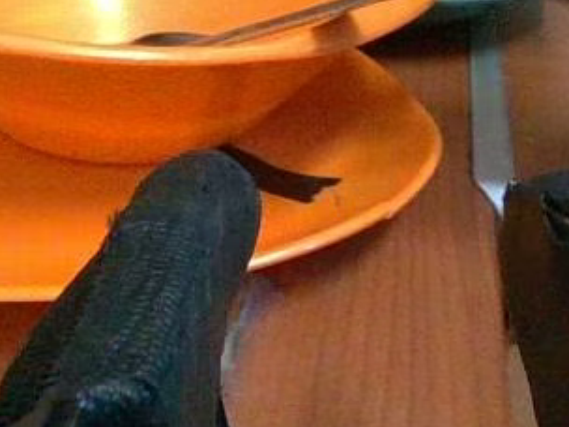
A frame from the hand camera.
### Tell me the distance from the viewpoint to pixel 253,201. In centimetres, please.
10.1

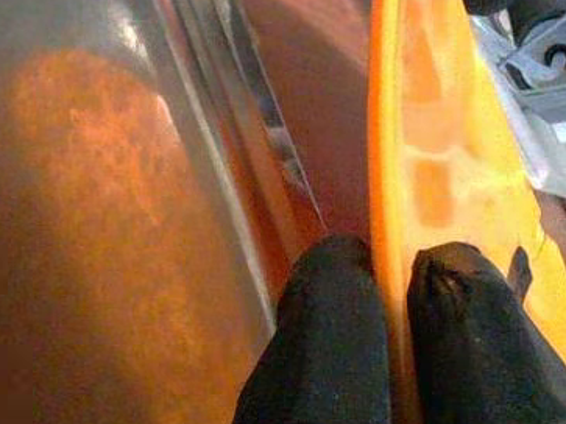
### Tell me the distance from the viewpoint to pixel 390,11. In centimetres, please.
9.3

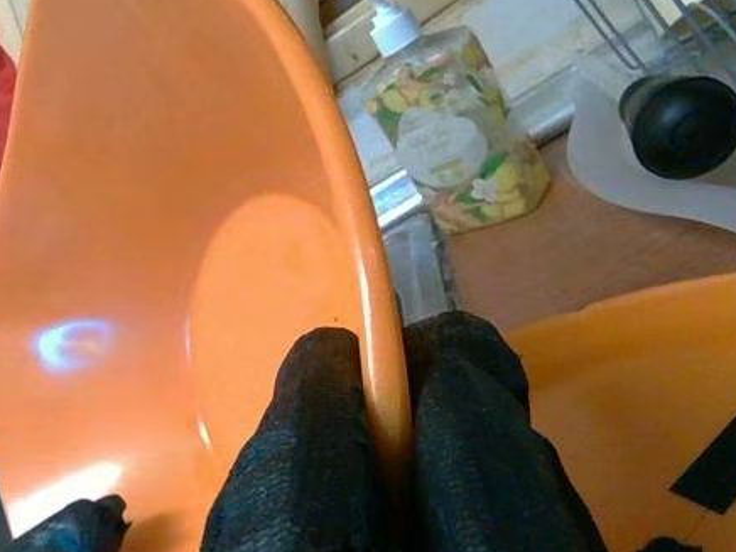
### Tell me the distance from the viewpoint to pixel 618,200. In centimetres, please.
34.8

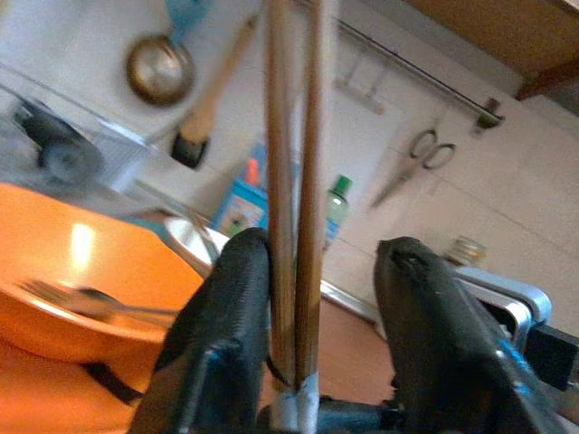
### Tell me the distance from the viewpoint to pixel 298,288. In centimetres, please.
9.4

